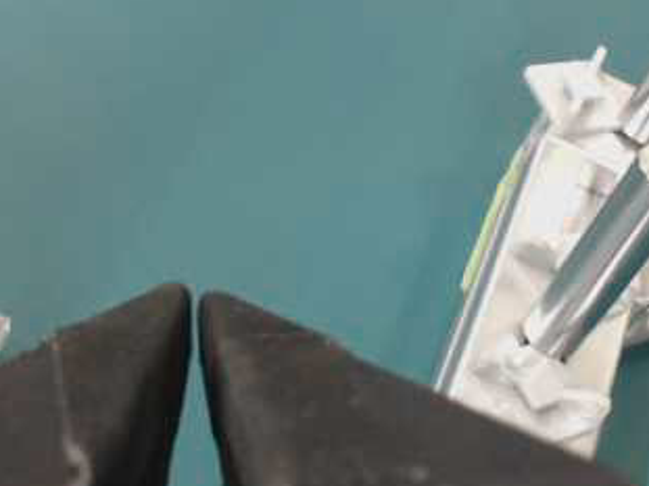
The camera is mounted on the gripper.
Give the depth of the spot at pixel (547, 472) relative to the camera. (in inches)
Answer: 3.4 in
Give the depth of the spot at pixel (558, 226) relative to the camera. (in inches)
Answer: 11.5 in
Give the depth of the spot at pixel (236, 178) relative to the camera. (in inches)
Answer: 12.4 in
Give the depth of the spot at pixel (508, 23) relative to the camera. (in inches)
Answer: 14.9 in
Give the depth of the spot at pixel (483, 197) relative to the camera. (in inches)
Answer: 13.1 in
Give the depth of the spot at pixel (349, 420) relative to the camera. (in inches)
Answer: 3.8 in
